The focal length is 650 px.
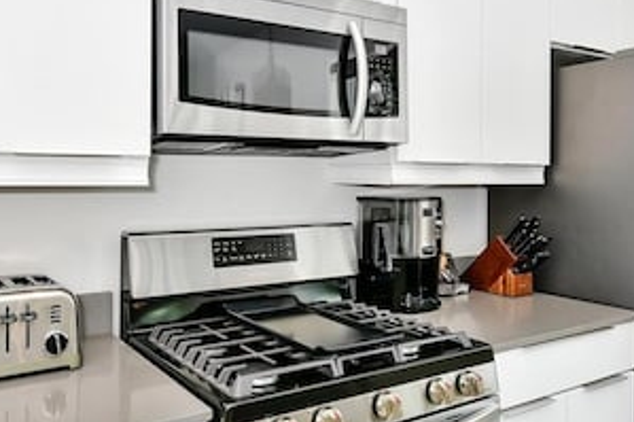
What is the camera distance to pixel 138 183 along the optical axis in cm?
149

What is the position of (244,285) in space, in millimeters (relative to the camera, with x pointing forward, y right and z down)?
(1946, -219, 218)

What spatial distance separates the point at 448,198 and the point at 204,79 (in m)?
1.36

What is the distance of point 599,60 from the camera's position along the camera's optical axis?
2.36 metres

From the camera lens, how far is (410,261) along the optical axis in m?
2.15

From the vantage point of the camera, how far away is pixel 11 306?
140 centimetres

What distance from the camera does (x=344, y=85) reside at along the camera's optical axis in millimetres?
1750

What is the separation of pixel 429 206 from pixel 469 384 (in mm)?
693

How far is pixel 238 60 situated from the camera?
1575 millimetres

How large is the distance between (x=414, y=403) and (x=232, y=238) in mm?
719

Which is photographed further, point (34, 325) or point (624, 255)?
point (624, 255)

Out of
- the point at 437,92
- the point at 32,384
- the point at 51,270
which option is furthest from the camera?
the point at 437,92

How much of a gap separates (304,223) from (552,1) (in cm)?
120

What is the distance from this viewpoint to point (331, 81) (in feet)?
5.69

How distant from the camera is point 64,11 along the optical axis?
1.36m

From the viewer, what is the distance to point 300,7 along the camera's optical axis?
1.66 meters

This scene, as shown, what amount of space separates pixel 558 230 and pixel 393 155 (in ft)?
2.66

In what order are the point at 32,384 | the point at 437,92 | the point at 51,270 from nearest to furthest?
the point at 32,384 → the point at 51,270 → the point at 437,92

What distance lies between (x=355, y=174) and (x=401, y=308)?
0.45 meters

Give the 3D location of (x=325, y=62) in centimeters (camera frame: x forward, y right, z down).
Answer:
(172, 2, -39)

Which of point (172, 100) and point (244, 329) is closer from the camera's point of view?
point (172, 100)

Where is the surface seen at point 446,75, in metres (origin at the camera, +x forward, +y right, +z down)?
(2.07, 0.40, -0.43)

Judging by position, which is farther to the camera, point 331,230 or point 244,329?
point 331,230
